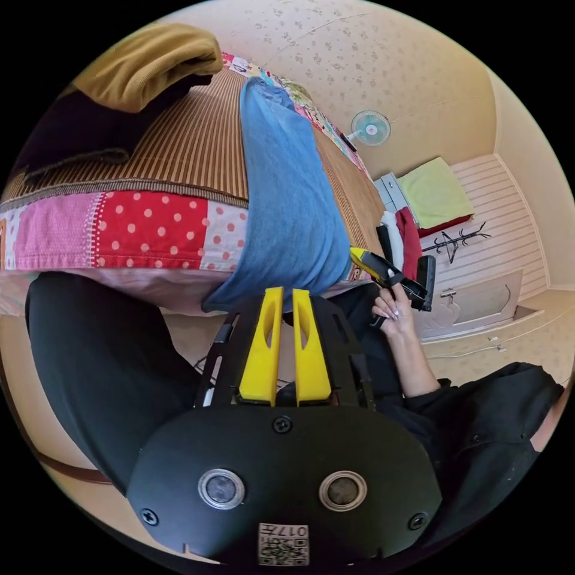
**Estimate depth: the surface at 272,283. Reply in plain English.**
Close to 0.279 meters.

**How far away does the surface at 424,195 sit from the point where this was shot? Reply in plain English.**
Approximately 1.580 meters.

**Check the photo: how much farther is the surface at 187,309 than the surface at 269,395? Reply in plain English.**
0.247 meters behind.

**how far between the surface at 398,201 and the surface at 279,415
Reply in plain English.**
It's about 2.535 meters.

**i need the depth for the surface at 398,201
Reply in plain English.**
Approximately 1.751 meters.

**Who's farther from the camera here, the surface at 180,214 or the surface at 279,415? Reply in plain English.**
The surface at 180,214 is further away.

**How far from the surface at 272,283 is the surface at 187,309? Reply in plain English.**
~0.187 meters

